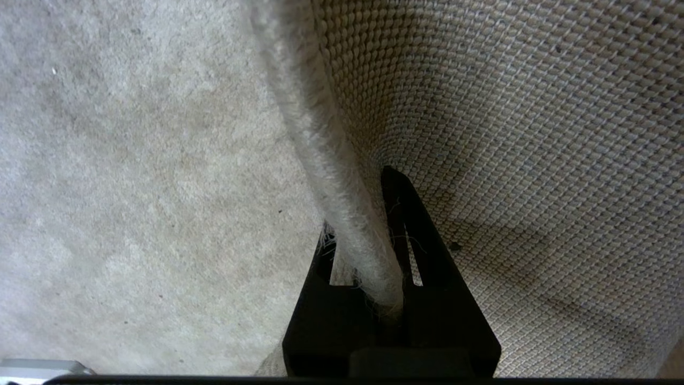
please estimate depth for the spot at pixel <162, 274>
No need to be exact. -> Approximately 32 centimeters.
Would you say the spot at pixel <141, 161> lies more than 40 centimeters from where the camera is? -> No.
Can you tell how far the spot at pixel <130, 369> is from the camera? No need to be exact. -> Approximately 43 centimeters.
